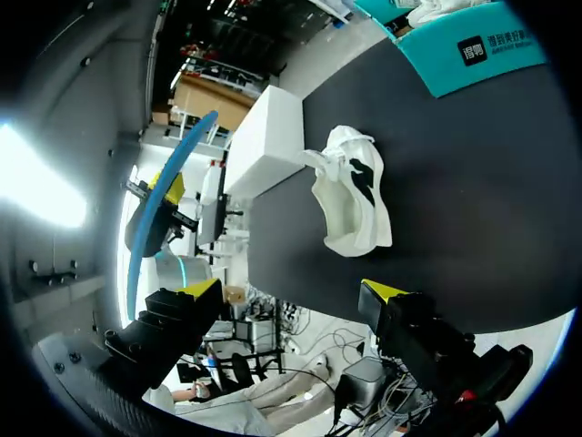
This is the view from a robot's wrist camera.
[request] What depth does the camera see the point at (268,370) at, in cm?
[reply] Approximately 178.6 centimeters
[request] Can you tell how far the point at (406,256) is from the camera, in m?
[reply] Approximately 0.280 meters
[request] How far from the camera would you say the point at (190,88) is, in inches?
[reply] Approximately 93.3 inches
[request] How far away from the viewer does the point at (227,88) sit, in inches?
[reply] Approximately 106.1 inches
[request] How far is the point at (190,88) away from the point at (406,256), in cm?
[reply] Approximately 355.6 centimeters
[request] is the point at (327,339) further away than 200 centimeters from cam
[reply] No
